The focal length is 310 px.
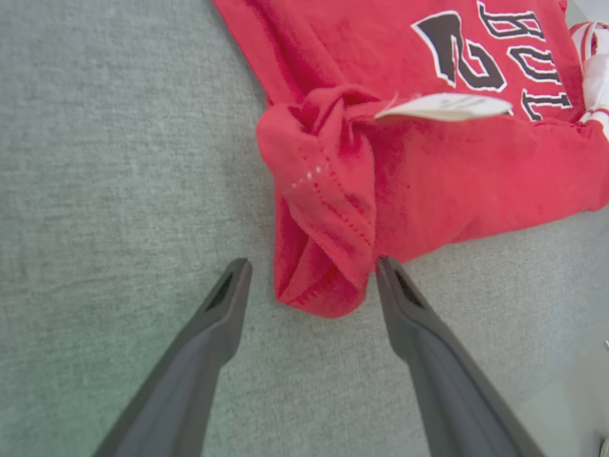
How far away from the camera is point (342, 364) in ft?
0.38

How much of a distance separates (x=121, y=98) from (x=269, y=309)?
3.29 inches

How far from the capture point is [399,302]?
79 mm

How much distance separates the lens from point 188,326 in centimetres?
7.5

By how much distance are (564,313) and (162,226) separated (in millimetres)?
240

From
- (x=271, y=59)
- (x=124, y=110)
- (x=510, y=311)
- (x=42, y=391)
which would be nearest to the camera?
(x=42, y=391)

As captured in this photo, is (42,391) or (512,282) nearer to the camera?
(42,391)

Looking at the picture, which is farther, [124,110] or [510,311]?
[510,311]

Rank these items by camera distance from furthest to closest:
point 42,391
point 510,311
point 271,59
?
point 510,311 > point 271,59 > point 42,391

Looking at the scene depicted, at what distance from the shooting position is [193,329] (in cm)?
7.3

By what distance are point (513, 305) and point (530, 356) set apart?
0.106ft

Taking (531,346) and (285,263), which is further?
(531,346)

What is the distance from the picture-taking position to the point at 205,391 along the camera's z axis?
0.07 m

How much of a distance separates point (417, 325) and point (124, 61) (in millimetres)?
120

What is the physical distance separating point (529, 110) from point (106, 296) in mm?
256

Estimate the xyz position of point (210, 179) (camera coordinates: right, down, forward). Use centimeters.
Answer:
(-3.1, -1.7, 10.5)

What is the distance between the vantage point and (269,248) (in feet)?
0.36

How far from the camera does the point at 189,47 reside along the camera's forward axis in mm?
112

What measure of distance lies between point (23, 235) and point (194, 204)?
0.04 m

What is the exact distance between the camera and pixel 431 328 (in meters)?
0.07

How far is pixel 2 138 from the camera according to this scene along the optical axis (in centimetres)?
8.2

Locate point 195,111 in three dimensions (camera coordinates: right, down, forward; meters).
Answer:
(-0.038, -0.041, 0.107)

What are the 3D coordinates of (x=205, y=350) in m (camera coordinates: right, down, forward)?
(-0.022, 0.027, 0.070)
